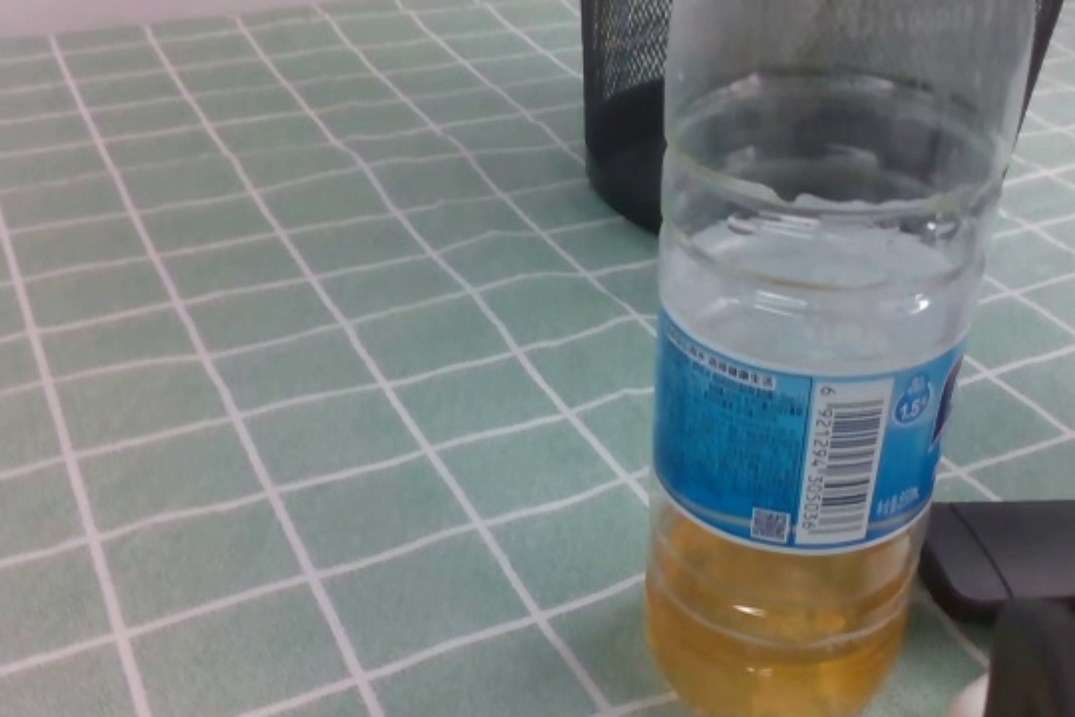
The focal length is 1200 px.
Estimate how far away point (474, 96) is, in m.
0.598
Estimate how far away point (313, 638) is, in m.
0.302
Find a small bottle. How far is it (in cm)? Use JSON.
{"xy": [847, 76], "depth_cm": 19.8}
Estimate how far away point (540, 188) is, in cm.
51.6
